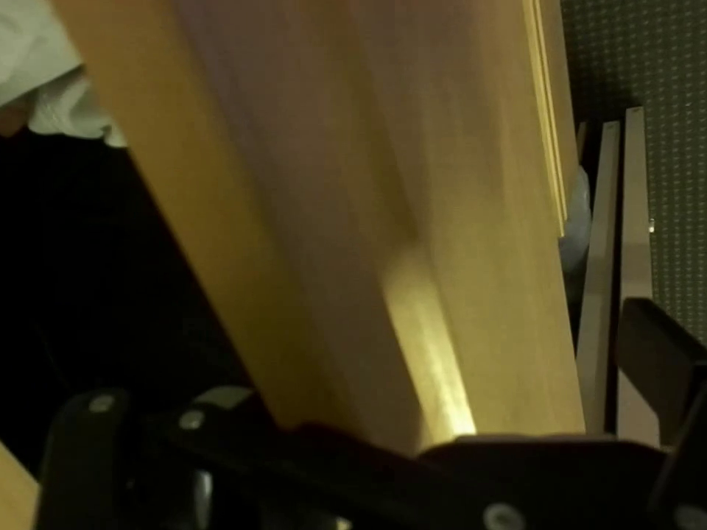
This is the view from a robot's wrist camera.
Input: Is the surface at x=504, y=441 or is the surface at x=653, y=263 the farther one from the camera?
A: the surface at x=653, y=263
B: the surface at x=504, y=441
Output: A
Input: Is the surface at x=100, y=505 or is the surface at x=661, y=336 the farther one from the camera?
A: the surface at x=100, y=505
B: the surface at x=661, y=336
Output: B
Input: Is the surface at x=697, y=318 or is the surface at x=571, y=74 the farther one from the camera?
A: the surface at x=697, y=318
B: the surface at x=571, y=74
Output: A
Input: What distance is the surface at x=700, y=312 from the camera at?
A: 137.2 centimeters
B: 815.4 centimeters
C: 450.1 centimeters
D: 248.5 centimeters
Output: A
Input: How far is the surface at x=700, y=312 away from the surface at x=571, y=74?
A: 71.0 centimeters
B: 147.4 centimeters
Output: A
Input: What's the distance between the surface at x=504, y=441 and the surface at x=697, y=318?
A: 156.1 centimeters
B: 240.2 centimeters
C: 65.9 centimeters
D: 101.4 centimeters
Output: A
